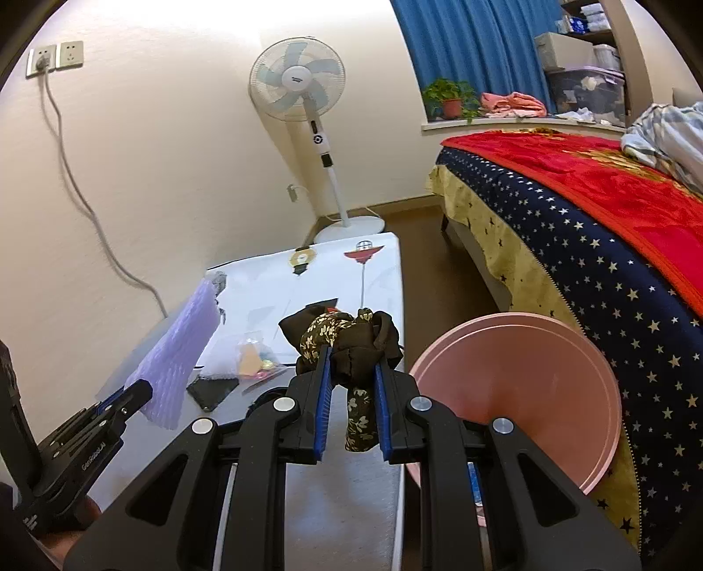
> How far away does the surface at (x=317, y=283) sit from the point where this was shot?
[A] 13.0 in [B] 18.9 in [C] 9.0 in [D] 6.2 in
B
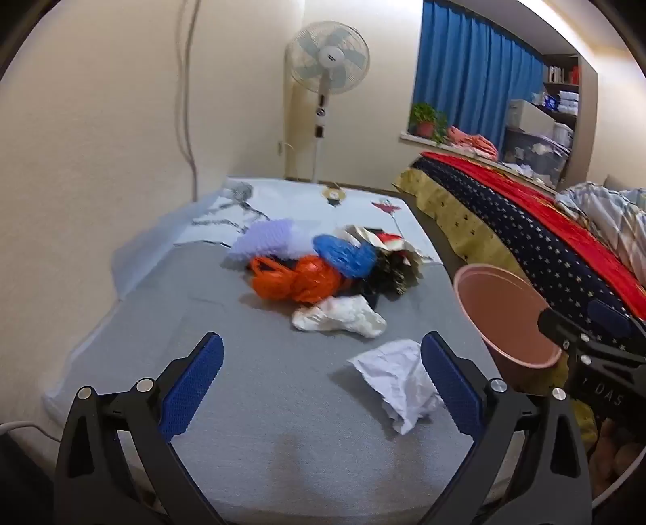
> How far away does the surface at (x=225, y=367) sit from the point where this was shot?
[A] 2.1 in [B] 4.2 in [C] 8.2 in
C
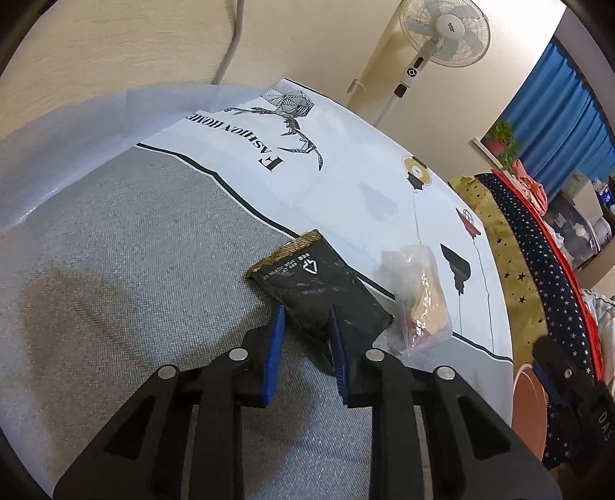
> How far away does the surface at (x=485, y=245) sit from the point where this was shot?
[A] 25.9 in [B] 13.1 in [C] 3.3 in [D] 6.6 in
B
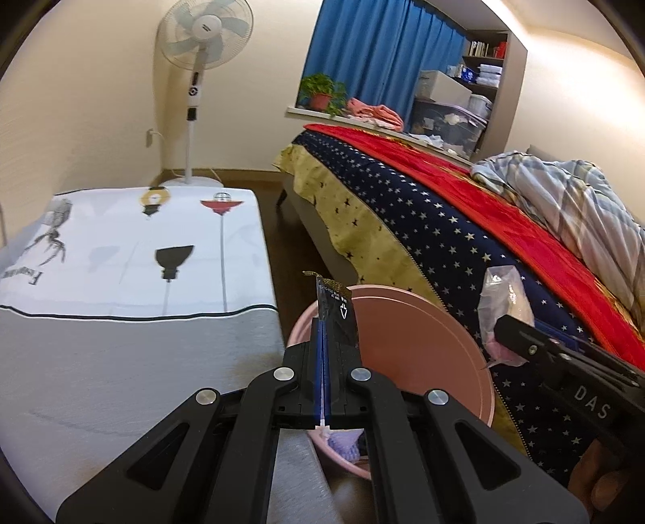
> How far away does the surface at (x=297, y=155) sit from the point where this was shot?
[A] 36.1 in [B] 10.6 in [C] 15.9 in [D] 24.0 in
A
